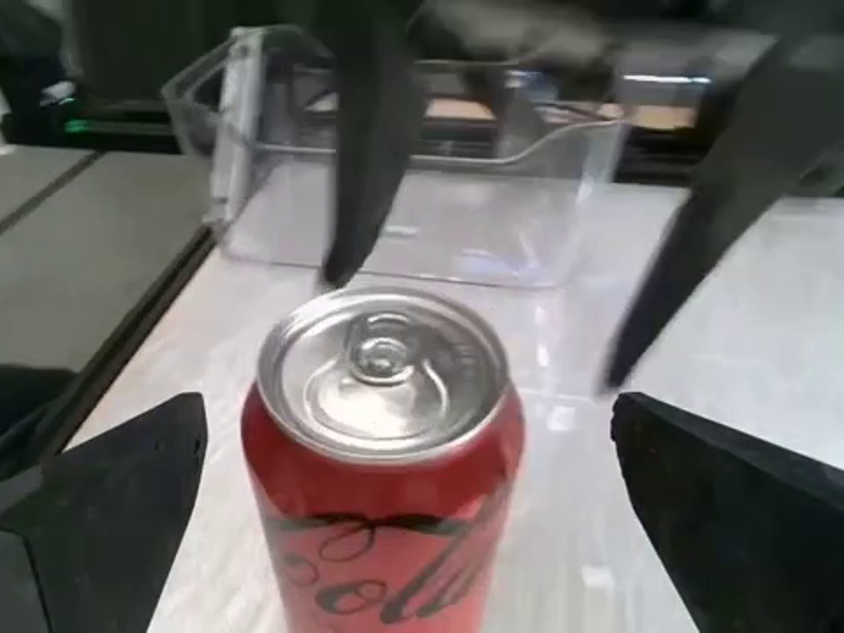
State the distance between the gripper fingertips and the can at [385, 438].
1.0 cm
